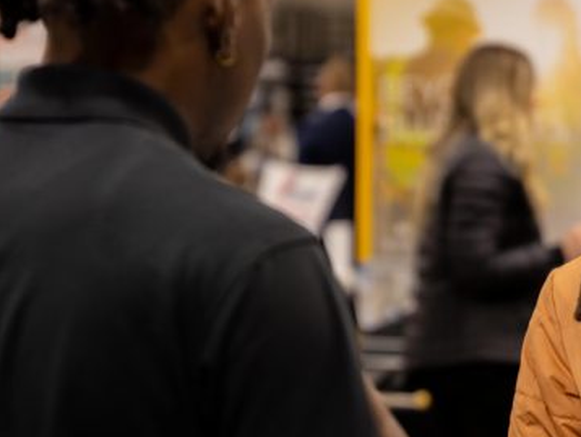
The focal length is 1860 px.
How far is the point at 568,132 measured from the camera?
5.88 metres

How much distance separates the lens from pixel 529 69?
4.74 m

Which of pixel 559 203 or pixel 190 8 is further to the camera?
pixel 559 203

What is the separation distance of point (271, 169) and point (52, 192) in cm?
577

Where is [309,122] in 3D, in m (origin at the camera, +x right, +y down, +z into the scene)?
(0.10, -0.51, 9.88)

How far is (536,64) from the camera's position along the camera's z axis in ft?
19.4

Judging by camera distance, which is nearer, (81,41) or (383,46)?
(81,41)

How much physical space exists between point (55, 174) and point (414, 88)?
16.0 ft

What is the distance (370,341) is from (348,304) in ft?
15.4

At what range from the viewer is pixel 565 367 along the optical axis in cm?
200

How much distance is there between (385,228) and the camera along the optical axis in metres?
6.16

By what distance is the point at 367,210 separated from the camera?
620 cm

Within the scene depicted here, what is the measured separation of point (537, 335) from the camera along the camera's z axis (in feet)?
6.66

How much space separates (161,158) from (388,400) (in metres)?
3.92

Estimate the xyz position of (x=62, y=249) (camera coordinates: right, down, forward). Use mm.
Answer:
(-148, 20, 1206)

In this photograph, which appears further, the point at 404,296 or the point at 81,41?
the point at 404,296

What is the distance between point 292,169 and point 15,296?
5.76m

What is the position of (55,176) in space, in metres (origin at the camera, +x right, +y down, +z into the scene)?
(-0.16, -0.03, 1.24)

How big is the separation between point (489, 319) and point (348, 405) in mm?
3448

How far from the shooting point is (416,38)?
239 inches

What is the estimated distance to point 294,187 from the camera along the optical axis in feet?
22.3
